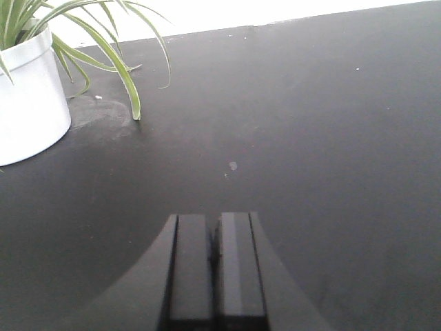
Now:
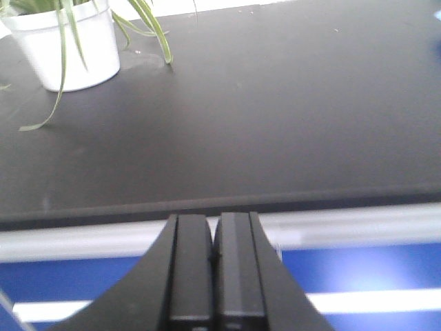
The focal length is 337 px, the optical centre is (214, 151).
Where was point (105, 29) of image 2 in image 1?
[42, 81]
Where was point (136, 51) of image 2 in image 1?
[96, 96]
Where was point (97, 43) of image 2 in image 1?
[31, 103]
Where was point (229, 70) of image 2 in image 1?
[219, 135]
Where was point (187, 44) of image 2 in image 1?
[163, 86]
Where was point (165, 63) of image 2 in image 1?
[133, 119]
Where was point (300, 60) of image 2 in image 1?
[316, 120]
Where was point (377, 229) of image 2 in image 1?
out of view
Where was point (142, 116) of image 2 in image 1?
[90, 225]
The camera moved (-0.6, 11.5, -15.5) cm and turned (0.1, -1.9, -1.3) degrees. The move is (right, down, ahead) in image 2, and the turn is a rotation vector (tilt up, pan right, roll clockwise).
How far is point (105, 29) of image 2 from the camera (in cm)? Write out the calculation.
Same point in image 1: (42, 81)
Lens distortion: small
Corrected for the turn = (42, 81) rotated by (-0.1, 1.9, 1.3) degrees = (58, 79)
Shift in y = 79 - 29 = 50 px
Pixels from centre = 79 - 151 = -72 px
Depth = (focal length * move down - pixels from centre * move ahead) / shift = (337 * 11.5 - (-72) * (-15.5)) / 50 = (3875.5 - 1116) / 50 = 2759.5 / 50 = 55.2 cm
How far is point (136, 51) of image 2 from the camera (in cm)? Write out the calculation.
Same point in image 1: (96, 96)
Lens distortion: small
Corrected for the turn = (96, 96) rotated by (-0.1, 1.9, 1.3) degrees = (110, 95)
Shift in y = 95 - 51 = 44 px
Pixels from centre = 95 - 151 = -56 px
Depth = (focal length * move down - pixels from centre * move ahead) / shift = (337 * 11.5 - (-56) * (-15.5)) / 44 = (3875.5 - 868) / 44 = 3007.5 / 44 = 68.4 cm
